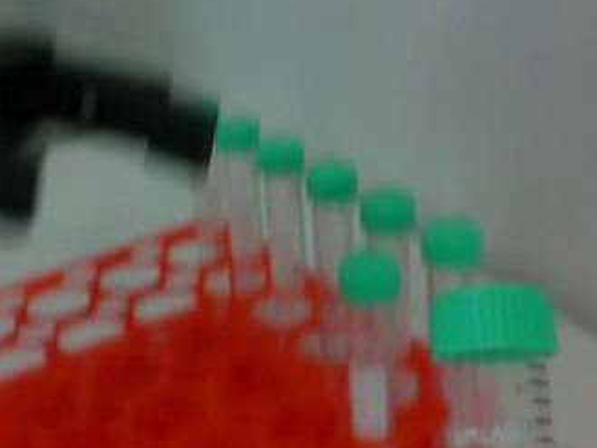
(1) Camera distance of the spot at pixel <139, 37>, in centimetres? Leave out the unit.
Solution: 87.5
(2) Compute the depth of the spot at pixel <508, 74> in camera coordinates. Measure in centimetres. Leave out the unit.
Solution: 56.9
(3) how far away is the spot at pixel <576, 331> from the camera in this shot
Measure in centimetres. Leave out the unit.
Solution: 56.5
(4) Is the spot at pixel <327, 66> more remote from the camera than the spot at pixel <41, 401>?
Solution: Yes
